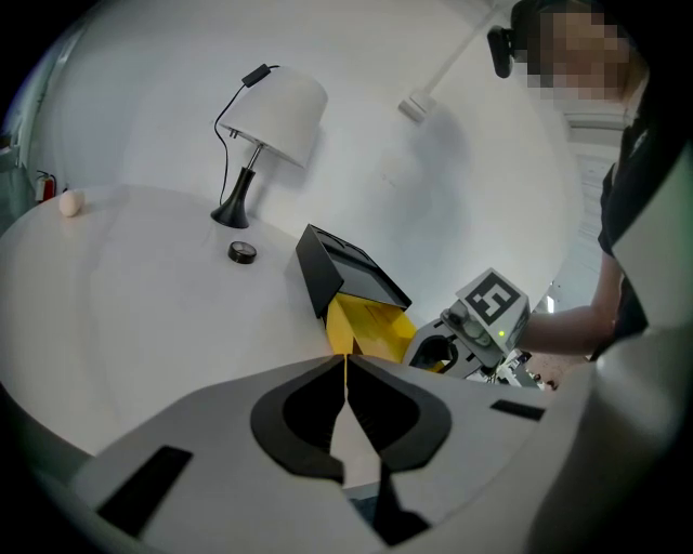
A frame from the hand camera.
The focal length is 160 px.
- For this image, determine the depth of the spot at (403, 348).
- 31.0 cm, roughly.
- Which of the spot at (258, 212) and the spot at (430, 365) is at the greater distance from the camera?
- My answer is the spot at (258, 212).
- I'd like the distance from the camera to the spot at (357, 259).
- About 41.3 cm from the camera.
